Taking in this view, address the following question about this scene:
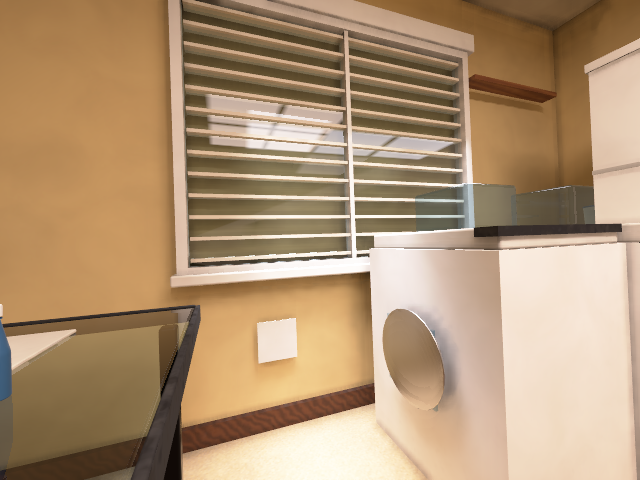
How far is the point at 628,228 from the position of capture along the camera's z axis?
1.013 meters

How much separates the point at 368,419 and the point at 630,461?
0.985 meters

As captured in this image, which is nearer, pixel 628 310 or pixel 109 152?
pixel 628 310

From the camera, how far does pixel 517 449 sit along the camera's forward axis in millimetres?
799

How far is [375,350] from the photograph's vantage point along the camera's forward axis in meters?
1.441

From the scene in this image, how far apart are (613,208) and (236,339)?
1889mm

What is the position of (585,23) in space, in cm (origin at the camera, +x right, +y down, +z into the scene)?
(197.8, -161.3, 209.2)

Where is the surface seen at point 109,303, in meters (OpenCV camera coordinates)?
(-0.919, 0.277, 1.226)

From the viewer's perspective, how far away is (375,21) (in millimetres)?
1575

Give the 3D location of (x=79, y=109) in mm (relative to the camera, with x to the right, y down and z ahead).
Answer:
(-1031, -560, 1204)

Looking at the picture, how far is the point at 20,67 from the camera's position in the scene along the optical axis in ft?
3.742

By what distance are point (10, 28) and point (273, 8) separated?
1.092 metres

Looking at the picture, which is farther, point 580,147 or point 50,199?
point 580,147

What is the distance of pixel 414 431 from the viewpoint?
1166 millimetres

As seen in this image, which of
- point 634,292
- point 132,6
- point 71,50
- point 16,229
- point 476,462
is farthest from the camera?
point 132,6

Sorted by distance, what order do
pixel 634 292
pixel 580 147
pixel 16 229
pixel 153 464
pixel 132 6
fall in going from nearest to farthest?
pixel 153 464 < pixel 634 292 < pixel 16 229 < pixel 132 6 < pixel 580 147

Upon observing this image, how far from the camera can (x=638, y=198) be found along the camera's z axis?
48.05 inches

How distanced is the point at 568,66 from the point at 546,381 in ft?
8.440

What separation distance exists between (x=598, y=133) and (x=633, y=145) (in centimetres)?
15.2

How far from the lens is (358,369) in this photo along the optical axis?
163.0 centimetres

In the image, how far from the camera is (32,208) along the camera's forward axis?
45.03 inches

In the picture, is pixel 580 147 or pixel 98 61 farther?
pixel 580 147

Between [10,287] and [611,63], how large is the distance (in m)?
2.760
